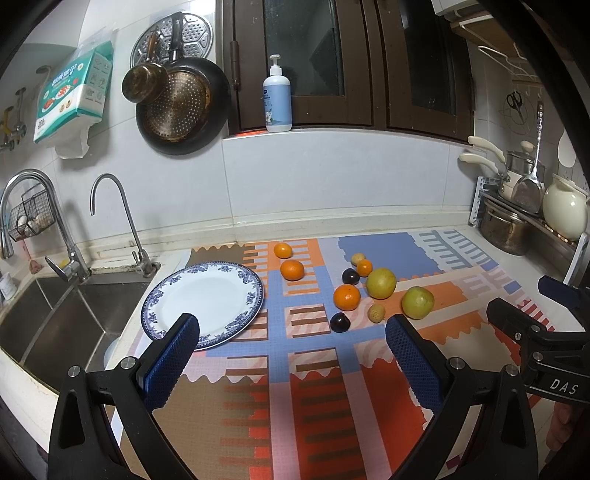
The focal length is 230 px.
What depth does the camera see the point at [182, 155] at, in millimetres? 435 mm
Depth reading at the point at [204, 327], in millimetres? 306 mm
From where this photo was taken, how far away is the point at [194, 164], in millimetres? 451 mm
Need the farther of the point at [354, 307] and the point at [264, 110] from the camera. the point at [264, 110]
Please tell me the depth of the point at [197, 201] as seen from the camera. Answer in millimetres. 496 mm
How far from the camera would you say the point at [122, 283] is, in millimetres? 442 mm
